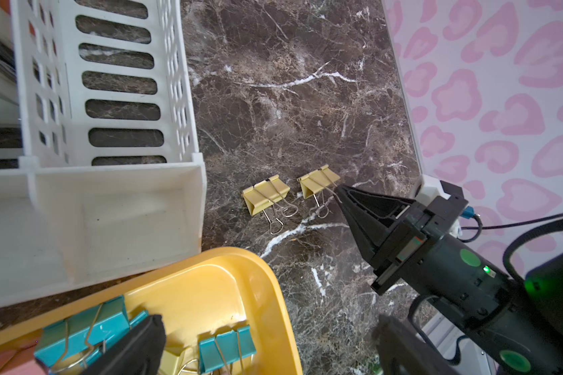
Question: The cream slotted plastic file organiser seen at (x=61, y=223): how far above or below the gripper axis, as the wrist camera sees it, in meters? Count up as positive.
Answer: 0.015

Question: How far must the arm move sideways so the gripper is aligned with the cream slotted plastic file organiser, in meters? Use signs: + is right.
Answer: -0.125

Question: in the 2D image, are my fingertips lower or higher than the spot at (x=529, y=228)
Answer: lower

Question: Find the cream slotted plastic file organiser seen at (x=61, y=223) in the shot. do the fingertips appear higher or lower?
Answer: lower

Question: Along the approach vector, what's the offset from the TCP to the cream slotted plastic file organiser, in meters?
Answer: 0.052

